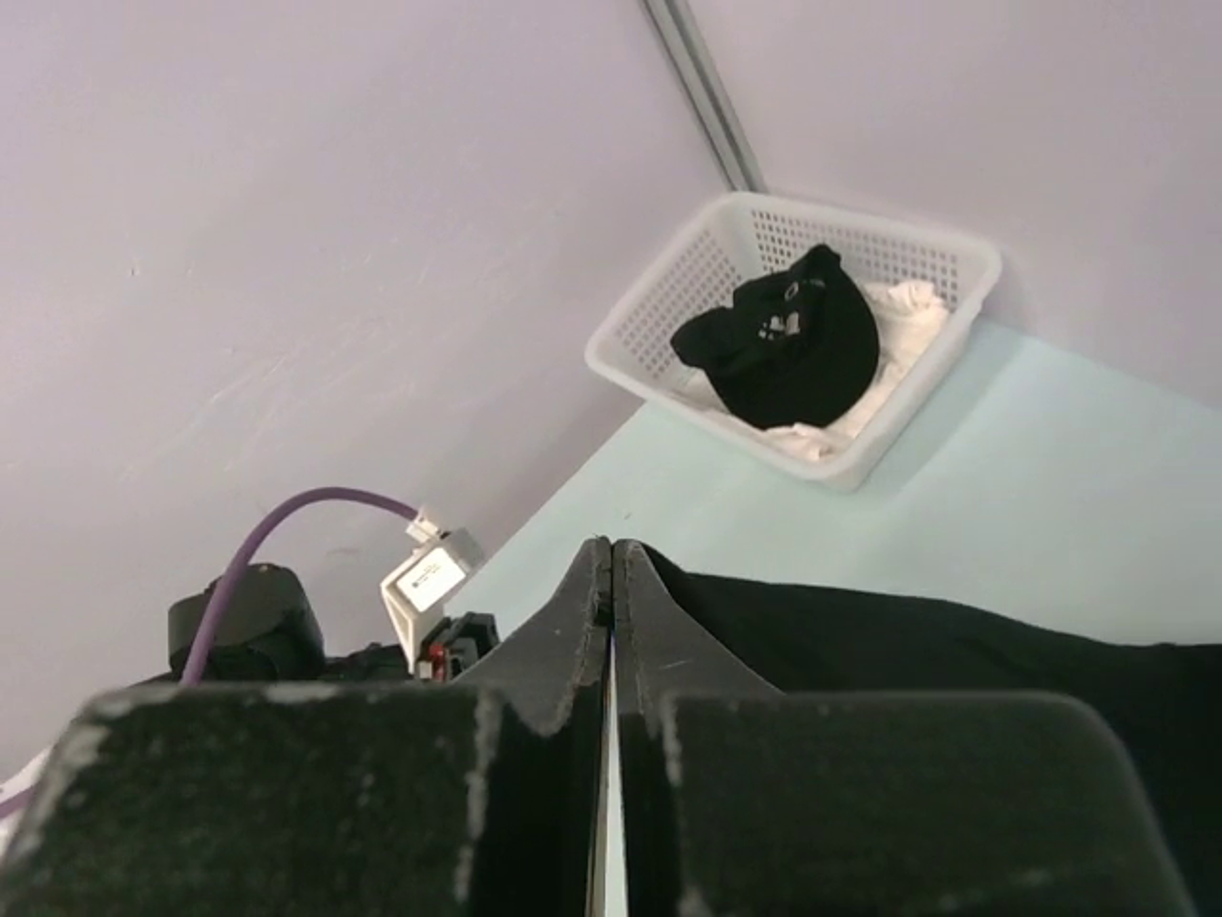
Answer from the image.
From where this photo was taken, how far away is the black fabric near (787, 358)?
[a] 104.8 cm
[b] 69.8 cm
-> [b] 69.8 cm
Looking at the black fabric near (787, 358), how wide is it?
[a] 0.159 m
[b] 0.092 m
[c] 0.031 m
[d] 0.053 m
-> [a] 0.159 m
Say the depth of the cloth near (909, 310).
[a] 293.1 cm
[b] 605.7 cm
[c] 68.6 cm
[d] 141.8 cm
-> [c] 68.6 cm
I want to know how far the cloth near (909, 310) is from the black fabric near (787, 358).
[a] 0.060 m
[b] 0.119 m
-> [b] 0.119 m
